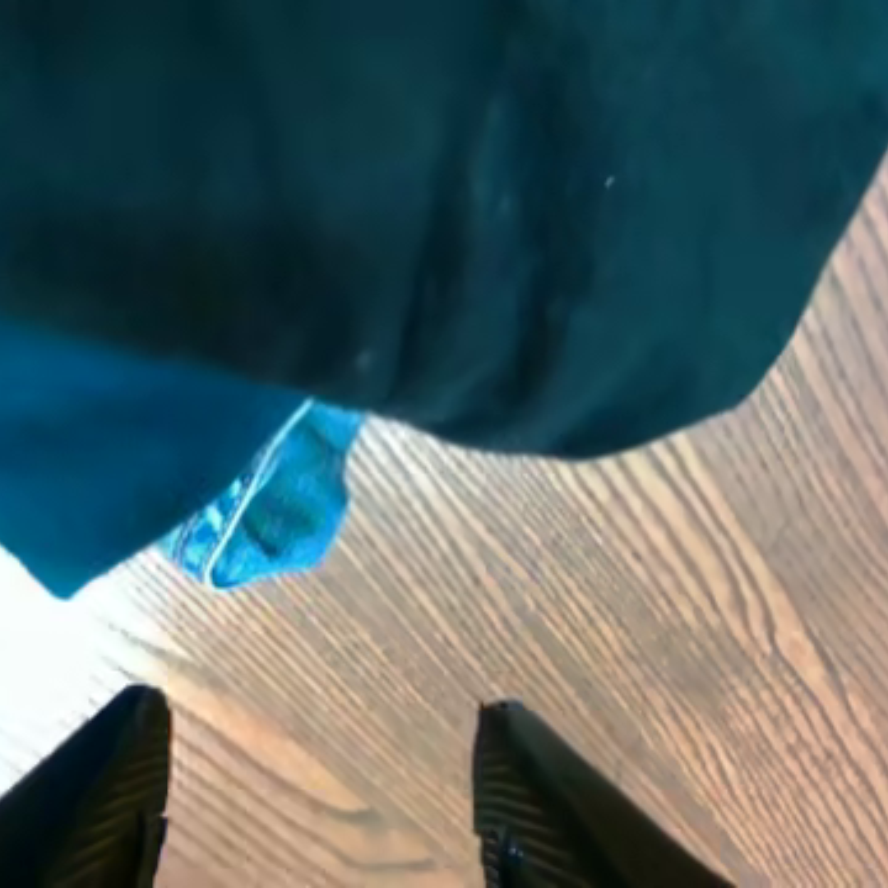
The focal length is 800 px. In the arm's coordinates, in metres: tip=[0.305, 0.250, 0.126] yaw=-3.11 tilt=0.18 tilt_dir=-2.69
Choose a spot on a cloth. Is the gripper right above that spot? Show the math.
Cloth: at (257, 538)
Going straight down, the gripper lands at: (246, 386)
Error right in the image ≈ -0.001 m
Error up in the image ≈ -0.027 m
Image right, in the arm's axes = (cos(yaw), sin(yaw)) = (cos(-3.11), sin(-3.11)) = (-1.000, -0.032)
Image up, in the arm's axes = (-sin(yaw), cos(yaw)) = (0.032, -1.000)
Move = error right × image right + error up × image up = -0.001 × (-1.000, -0.032) + (-0.027) × (0.032, -1.000) = (0.000, 0.027) m
Goal = tip + move = (0.305, 0.250) + (0.000, 0.027) = (0.305, 0.277) m
Distance to move = √(0.000² + 0.027²) = 0.027 m
Lined up (within 0.02 m)? 0.027 ≥ 0.02, so no
